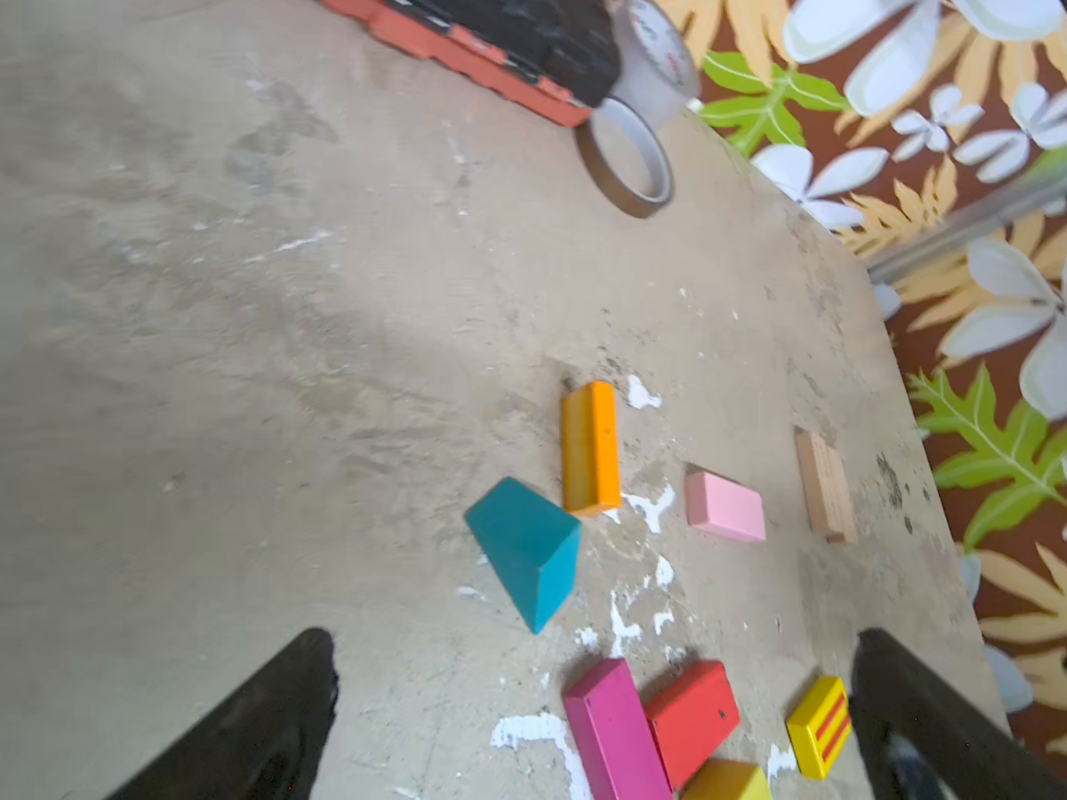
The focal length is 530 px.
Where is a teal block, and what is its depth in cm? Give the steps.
Pixel: (526, 534)
Opposite edges: (496, 572), (577, 519)
Span in the image = sqrt((577 - 496)^2 + (572 - 519)^2) = 97 px
Actual span: about 3.9 cm
Depth = focal length * actual span / span in the image = 530 * 3.9 / 97 = 21.3 cm
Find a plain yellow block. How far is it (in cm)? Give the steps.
Pixel: (593, 481)
Opposite edges: (588, 384), (593, 514)
Span in the image = sqrt((593 - 588)^2 + (514 - 384)^2) = 130 px
Actual span: about 5.9 cm
Depth = focal length * actual span / span in the image = 530 * 5.9 / 130 = 24.1 cm
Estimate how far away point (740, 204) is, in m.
0.54
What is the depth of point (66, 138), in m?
0.17
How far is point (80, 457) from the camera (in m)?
0.15
